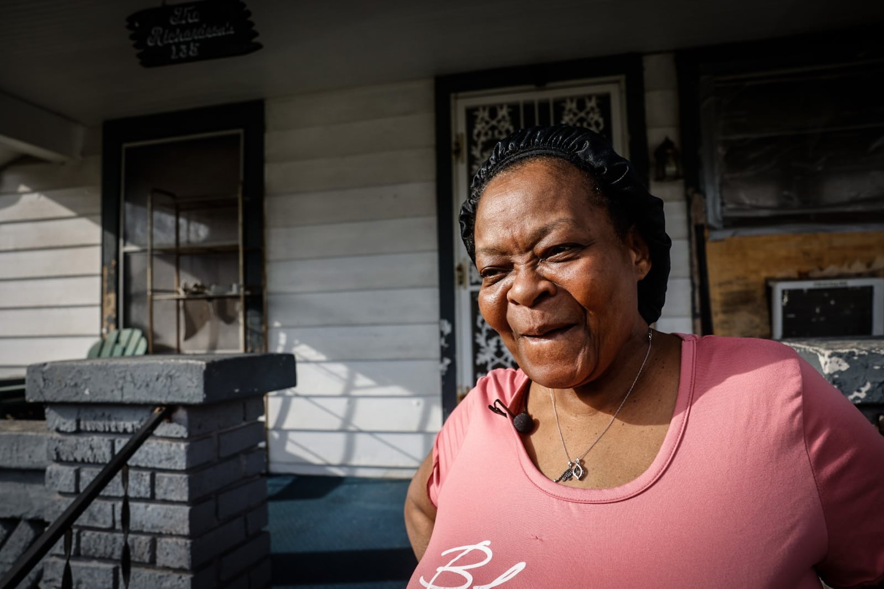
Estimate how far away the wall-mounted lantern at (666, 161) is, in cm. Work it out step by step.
Edge pixels: (666, 136), (668, 180)
Actual size ≈ 28.0 cm
Size in pixels = sqrt((668 - 666)^2 + (180 - 136)^2) = 44 px
Focal length ≈ 510 px
Distance = focal length * actual size / size in pixels = 510 * 28.0 / 44 = 324.5 cm
